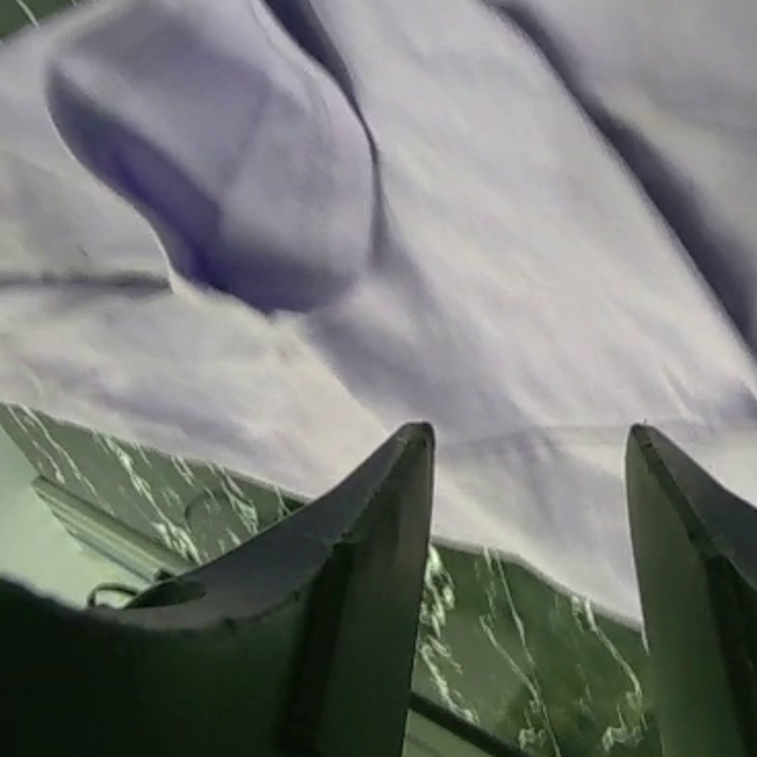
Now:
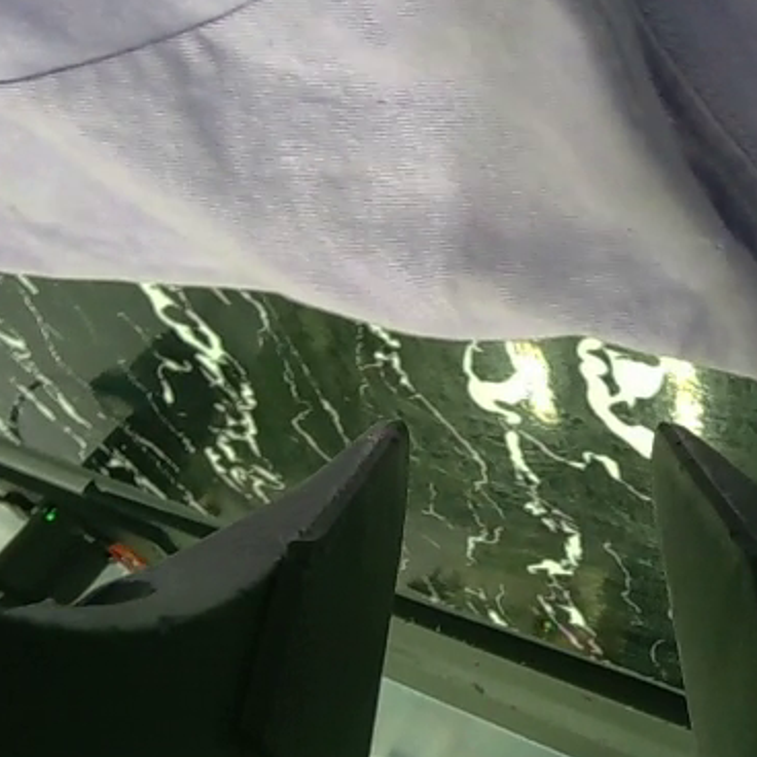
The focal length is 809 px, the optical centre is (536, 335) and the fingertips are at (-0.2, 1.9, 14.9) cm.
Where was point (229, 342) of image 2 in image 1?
[448, 562]
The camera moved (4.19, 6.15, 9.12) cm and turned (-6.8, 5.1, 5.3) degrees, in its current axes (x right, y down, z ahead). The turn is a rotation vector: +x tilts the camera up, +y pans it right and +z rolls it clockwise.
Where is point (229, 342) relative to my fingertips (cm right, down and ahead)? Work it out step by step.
Match in image 1: (448, 562)
Lens distortion: small
Corrected for the turn = (448, 562) rotated by (6.8, -5.1, -5.3) degrees = (394, 474)
Shift in x = 394 − 229 = 165 px
Pixels from centre = 394 − 536 = -142 px
Depth = (focal length × move right − pixels from centre × move ahead) ÷ shift = (809 × 4.19 − (-142) × 9.12) ÷ 165 = (3389.71 − (-1295.04)) ÷ 165 = 4684.75 ÷ 165 = 28.4 cm
Right of the camera = (x − centre x) × depth ÷ focal length = (229 − 536) × 28.4 ÷ 809 = -10.8 cm
Down from the camera = (y − centre y) × depth ÷ focal length = (342 − 335) × 28.4 ÷ 809 = 0.2 cm
Offset = (right, down, depth) − fingertips = (-10.8, 0.2, 28.4) − (-0.2, 1.9, 14.9) = (-10.6, -1.7, 13.5) cm
Between the fingers? no
